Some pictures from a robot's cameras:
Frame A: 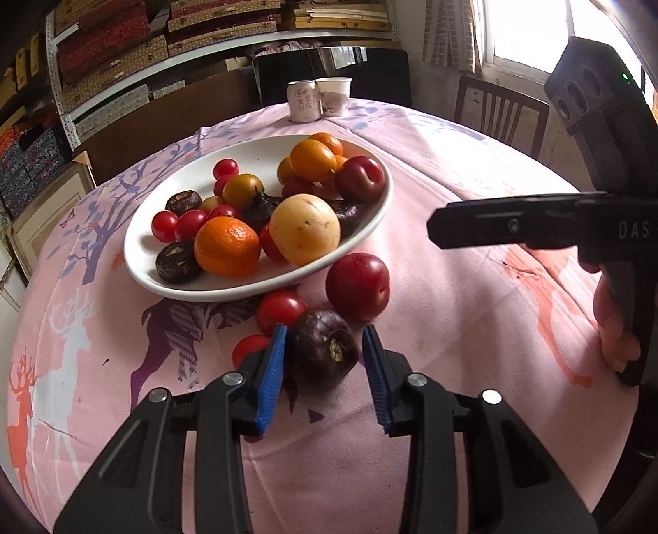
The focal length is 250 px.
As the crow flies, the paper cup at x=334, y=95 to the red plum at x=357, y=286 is 0.46 m.
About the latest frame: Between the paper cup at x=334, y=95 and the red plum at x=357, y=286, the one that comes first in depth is the red plum.
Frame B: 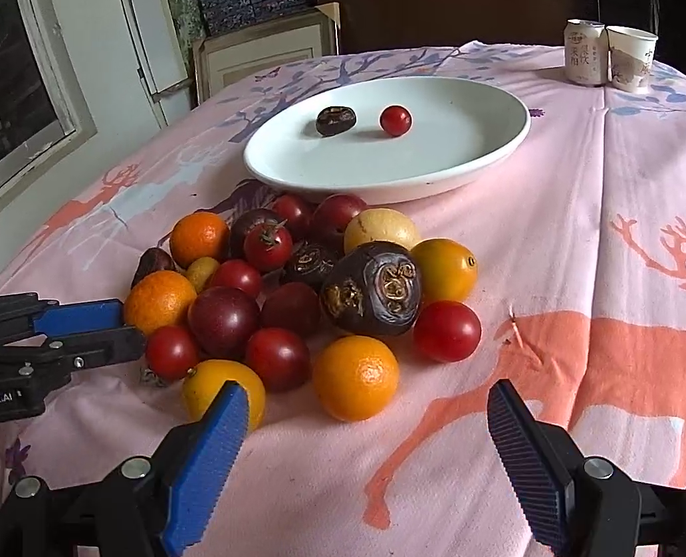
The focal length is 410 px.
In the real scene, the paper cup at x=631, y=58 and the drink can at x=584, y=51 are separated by 0.07 m, point to point.
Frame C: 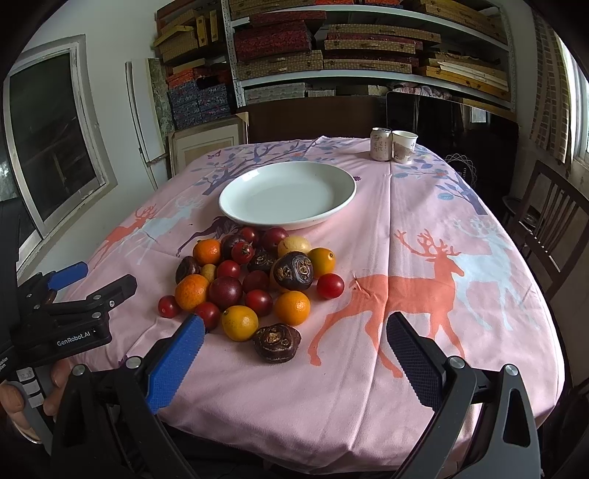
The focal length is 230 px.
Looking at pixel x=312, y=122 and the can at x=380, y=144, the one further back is pixel x=312, y=122.
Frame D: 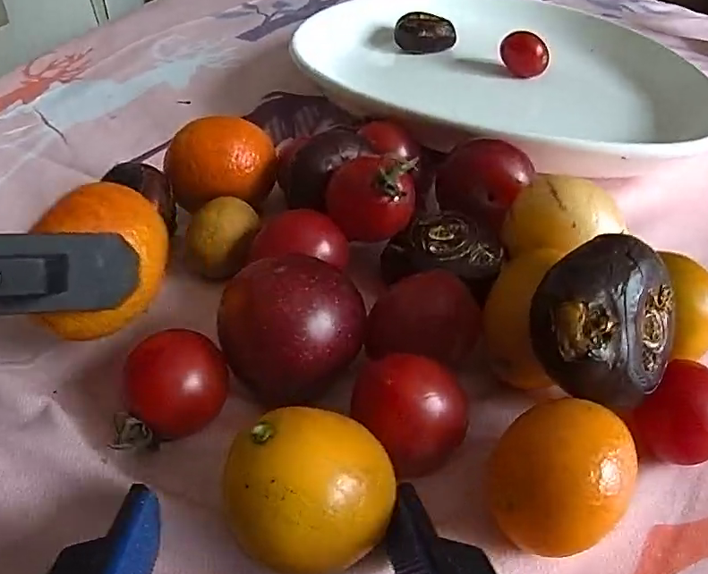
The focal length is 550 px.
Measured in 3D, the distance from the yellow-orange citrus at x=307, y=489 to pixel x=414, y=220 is 0.11 m.
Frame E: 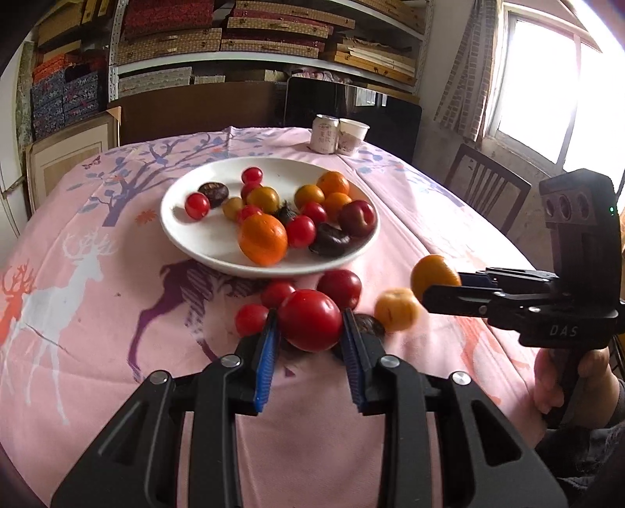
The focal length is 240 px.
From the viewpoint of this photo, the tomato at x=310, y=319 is 0.10 m away.
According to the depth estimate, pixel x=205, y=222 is 0.26 m from the camera.
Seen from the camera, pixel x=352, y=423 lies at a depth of 0.13 m.
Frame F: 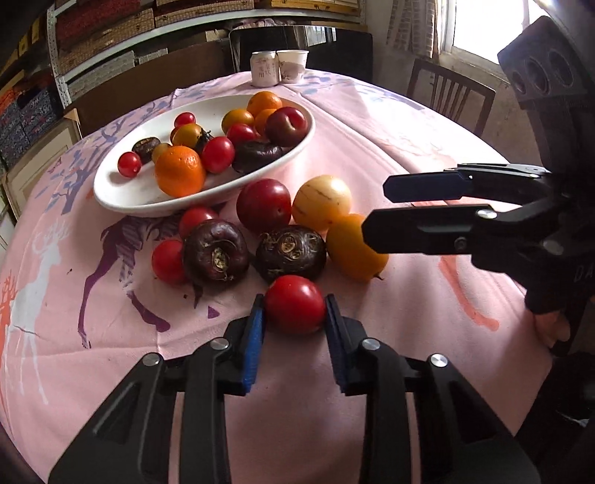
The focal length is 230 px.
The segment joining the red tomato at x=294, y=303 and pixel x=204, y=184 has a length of 0.14 m.
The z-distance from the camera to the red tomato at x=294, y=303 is 0.10 m.
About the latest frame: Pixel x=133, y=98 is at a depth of 0.75 m.
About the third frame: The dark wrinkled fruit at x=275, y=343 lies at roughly 0.19 m from the camera.
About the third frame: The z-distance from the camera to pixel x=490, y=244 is 0.27 m.
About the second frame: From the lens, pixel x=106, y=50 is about 1.16 m away.
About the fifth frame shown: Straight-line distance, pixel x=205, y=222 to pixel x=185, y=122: 1.05 m.
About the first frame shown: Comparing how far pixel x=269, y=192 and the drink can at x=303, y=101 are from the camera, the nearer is pixel x=269, y=192.
